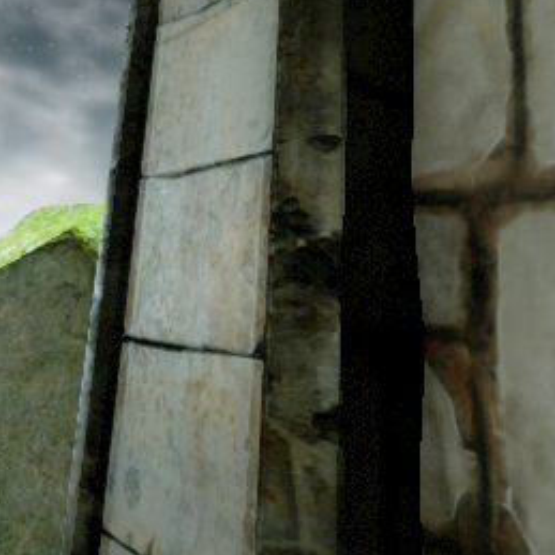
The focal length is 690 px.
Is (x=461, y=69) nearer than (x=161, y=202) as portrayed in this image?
Yes

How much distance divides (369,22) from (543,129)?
271 mm

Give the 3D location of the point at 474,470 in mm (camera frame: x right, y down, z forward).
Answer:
(217, 213, 949)

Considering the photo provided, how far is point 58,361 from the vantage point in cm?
281

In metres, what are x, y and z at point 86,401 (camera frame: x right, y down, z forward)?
(-0.36, 0.22, 1.29)

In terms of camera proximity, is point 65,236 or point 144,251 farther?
point 65,236

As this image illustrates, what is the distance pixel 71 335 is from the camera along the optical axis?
285 cm

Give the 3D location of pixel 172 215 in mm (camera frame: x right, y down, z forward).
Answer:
(-188, -110, 1209)

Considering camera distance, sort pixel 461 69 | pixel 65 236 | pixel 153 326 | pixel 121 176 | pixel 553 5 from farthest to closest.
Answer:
pixel 65 236 > pixel 121 176 > pixel 153 326 > pixel 461 69 > pixel 553 5

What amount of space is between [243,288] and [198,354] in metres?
0.14

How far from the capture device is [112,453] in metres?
1.27

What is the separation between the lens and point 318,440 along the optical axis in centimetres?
91

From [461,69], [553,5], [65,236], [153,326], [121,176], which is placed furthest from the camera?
[65,236]

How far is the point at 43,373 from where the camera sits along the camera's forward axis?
9.20 feet

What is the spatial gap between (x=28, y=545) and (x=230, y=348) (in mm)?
2006

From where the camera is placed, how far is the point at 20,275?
2.93m

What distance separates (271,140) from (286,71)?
0.11m

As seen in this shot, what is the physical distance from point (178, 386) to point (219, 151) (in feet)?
1.26

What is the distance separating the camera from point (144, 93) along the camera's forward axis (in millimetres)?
1313

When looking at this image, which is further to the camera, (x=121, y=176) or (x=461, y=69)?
(x=121, y=176)

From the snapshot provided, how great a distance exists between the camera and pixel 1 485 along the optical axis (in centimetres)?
272

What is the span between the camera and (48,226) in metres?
3.54

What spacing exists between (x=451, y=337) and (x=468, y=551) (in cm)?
24
